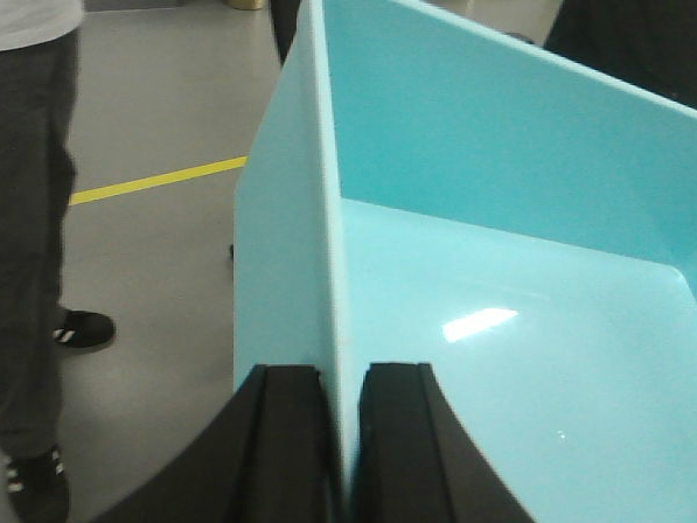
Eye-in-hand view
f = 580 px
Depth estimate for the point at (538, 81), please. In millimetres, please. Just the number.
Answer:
233
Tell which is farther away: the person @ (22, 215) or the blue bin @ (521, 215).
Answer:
person
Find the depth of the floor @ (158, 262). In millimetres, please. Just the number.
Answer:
1585
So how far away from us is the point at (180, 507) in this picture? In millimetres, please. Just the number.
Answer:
71
